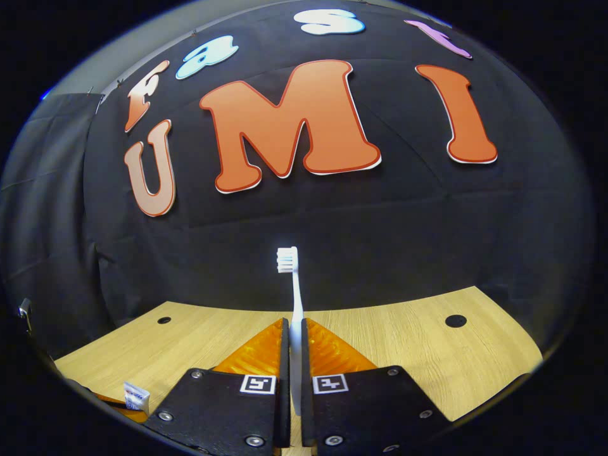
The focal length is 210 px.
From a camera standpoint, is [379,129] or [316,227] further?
[316,227]

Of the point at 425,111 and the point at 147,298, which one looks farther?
the point at 147,298

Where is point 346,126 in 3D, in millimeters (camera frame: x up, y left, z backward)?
(220, -84, -340)

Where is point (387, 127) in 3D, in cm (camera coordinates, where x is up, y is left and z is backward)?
(22.1, -16.5, -32.5)

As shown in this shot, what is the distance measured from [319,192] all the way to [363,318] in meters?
0.35

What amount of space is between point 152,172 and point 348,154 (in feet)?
1.77

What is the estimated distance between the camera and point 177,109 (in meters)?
0.37

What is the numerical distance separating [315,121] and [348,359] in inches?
16.10

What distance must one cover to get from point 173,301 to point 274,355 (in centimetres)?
78.3

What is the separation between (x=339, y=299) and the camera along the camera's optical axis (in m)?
0.48

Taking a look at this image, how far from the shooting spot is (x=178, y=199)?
46.7 cm

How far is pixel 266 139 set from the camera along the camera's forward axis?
1.229 ft

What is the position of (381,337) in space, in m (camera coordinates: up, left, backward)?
(-0.262, -0.171, -0.352)

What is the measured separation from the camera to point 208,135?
390 mm

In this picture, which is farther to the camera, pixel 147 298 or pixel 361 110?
pixel 147 298

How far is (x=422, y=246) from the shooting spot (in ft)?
1.29

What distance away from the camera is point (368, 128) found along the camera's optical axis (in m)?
0.33

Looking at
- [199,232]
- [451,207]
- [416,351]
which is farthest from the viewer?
[199,232]

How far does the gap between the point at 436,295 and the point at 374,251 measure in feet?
0.82

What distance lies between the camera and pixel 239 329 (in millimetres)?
459

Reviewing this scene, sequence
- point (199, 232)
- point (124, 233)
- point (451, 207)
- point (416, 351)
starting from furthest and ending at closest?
point (124, 233)
point (199, 232)
point (451, 207)
point (416, 351)

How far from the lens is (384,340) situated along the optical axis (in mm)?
339

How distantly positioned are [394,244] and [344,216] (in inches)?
5.14
